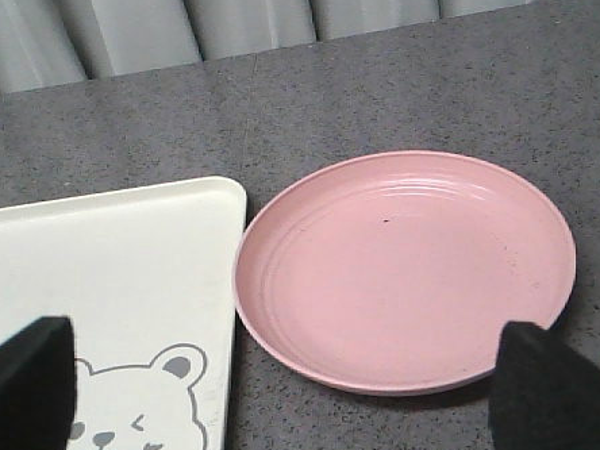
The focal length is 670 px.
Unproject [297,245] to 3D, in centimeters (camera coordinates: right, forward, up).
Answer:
(-0.1, 45.0, -1.4)

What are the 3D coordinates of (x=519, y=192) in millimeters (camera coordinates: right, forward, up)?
(139, 427, 21)

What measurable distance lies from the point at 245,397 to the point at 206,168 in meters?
0.240

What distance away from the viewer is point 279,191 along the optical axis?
0.516 m

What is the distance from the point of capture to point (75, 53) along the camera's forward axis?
28.76 inches

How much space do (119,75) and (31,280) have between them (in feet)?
1.089

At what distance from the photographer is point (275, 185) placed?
521 millimetres

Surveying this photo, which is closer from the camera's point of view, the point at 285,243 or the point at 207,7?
the point at 285,243

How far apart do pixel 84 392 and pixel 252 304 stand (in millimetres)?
109

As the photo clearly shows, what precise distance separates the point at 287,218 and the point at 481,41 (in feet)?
1.028

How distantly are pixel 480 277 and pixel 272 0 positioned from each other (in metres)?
0.407

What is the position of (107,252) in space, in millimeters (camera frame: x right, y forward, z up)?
(-140, 489, -20)

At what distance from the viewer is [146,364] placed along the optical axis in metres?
0.401

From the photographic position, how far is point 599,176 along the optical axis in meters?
0.463

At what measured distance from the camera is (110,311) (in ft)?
1.451

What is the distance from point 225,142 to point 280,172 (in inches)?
3.12

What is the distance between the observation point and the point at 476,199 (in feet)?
1.467

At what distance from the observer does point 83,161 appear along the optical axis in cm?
60.6

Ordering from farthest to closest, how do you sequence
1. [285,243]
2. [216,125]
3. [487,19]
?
[487,19], [216,125], [285,243]

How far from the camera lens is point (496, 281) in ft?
1.308

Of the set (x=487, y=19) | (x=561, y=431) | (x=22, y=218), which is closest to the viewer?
(x=561, y=431)

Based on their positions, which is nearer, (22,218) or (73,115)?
(22,218)
